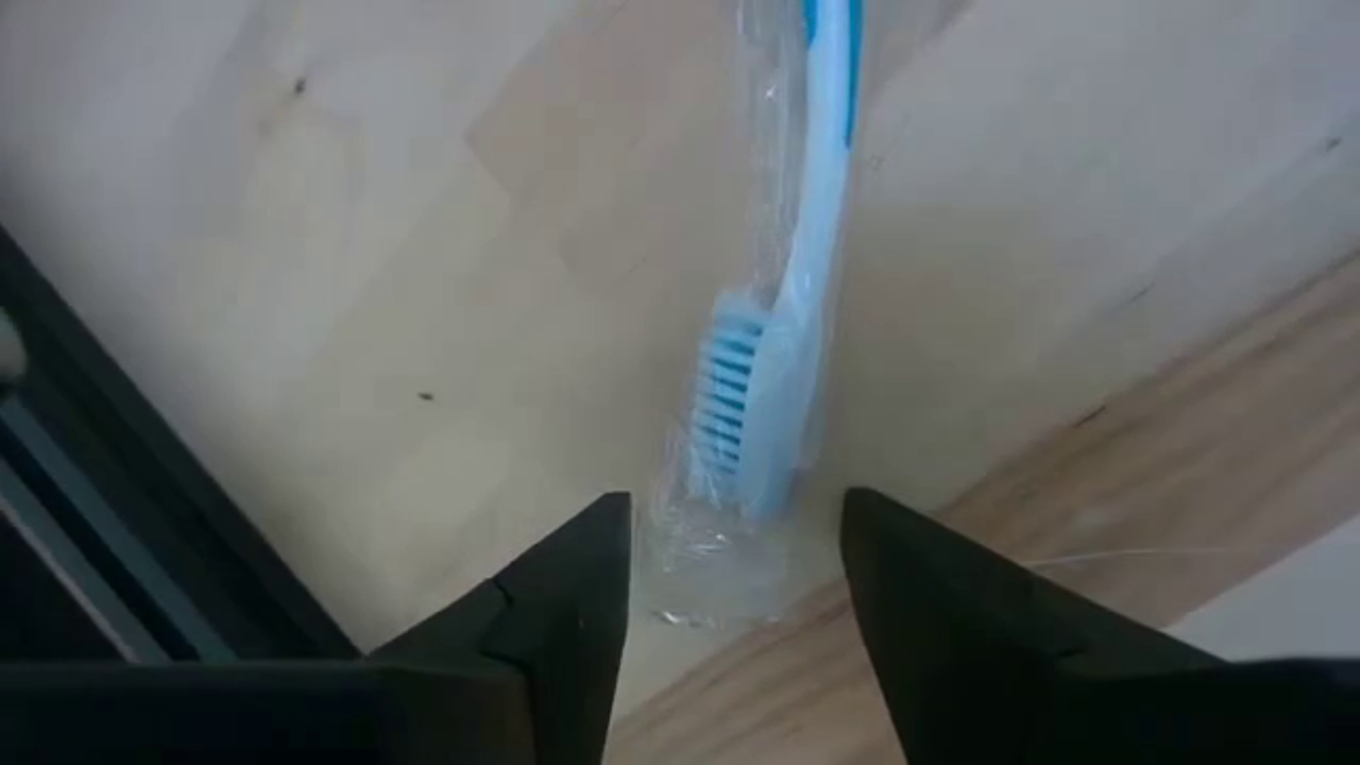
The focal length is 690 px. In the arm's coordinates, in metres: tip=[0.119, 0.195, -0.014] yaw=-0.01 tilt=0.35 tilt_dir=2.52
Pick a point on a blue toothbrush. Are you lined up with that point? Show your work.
Blue toothbrush: pixel (791, 319)
Spot straight below the gripper: (748, 508)
Gap right in the image ~ 0.007 m
Gap up in the image ~ 0.030 m
Image right, in the arm's axes = (cos(yaw), sin(yaw)) = (cos(-0.01), sin(-0.01)) = (1.000, -0.010)
Image up, in the arm's axes = (-sin(yaw), cos(yaw)) = (0.010, 1.000)
Move = gap right * image right + gap up * image up = 0.007 * (1.000, -0.010) + 0.030 * (0.010, 1.000) = (0.007, 0.030) m
Target = tip + move = (0.119, 0.195) + (0.007, 0.030) = (0.126, 0.225) m
Length of the move = sqrt(0.007**2 + 0.030**2) = 0.031 m
Lined up (within 0.02 m)? 0.031 >= 0.02, so no
